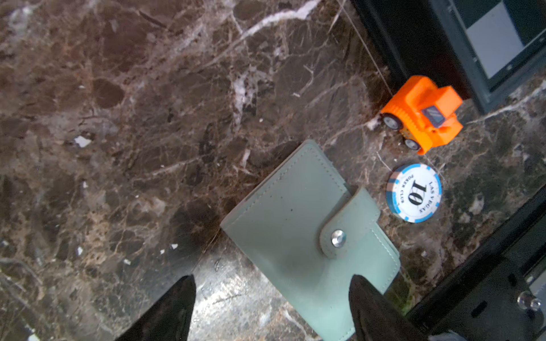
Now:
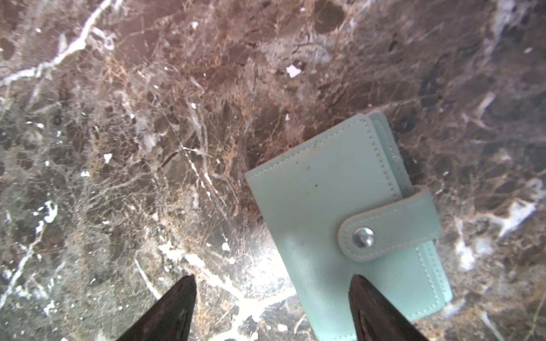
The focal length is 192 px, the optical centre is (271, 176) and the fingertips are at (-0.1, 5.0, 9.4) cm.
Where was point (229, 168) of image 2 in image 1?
[22, 248]
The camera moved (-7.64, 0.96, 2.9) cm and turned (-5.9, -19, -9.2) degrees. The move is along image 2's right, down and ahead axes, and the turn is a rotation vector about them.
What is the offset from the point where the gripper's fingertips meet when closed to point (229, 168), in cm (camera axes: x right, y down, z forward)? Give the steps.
In image 1: (22, 248)
Lens distortion: small
Corrected for the turn = (22, 248) rotated by (5.9, 19, 9.2) degrees = (143, 185)
Parallax in x = 143 - 229 = -86 px
Pixels from centre = 143 - 271 = -128 px
Depth = (focal length * move right - pixels from centre * move ahead) / parallax = (192 * (-7.64) - (-128) * 2.9) / (-86) = (-1466.88 - (-371.2)) / (-86) = -1095.68 / (-86) = 12.7 cm
Right of the camera = (x - centre x) * depth / focal length = (229 - 271) * 12.7 / 192 = -2.8 cm
Down from the camera = (y - centre y) * depth / focal length = (168 - 176) * 12.7 / 192 = -0.5 cm
From the fingertips = (right, down, depth) - fingertips = (-2.8, -0.5, 12.7) - (-0.1, 5.0, 9.4) = (-2.7, -5.5, 3.3) cm
Between the fingers? no
